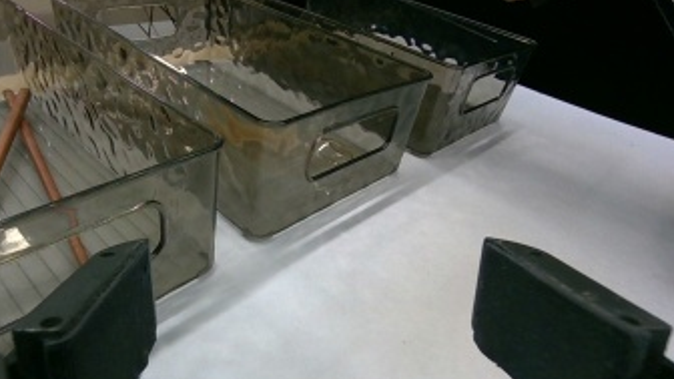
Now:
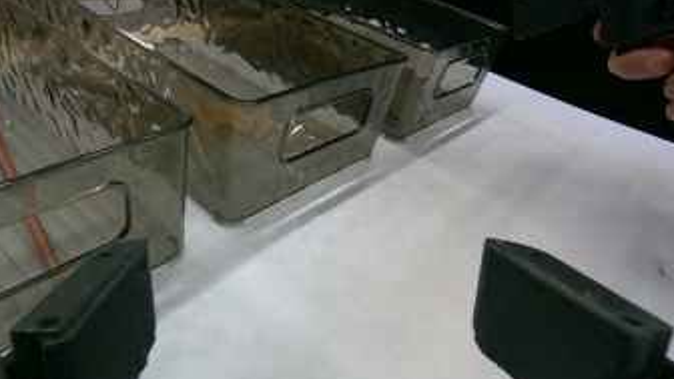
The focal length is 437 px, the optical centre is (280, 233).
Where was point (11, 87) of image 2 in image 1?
[53, 111]
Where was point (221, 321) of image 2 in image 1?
[250, 335]
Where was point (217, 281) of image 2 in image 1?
[246, 296]
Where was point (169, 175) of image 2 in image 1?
[201, 194]
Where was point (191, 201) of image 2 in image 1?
[222, 218]
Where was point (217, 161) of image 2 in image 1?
[246, 179]
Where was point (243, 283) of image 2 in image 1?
[271, 298]
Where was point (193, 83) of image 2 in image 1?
[223, 106]
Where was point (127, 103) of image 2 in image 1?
[161, 125]
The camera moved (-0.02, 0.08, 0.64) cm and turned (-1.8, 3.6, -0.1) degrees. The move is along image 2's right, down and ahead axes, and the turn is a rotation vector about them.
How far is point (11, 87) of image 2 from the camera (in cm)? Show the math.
Match in image 1: (53, 111)
Lens distortion: small
Corrected for the turn = (53, 111) rotated by (1.8, -3.6, 0.1) degrees = (15, 91)
Parallax in x = 15 − 11 = 4 px, too small to triangulate
Estimated depth ≈ 30.5 cm
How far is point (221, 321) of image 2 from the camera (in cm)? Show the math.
Match in image 1: (250, 335)
Lens distortion: small
Corrected for the turn = (250, 335) rotated by (1.8, -3.6, 0.1) degrees = (222, 321)
Parallax in x = 222 − 221 = 1 px, too small to triangulate
Estimated depth ≈ 20.0 cm
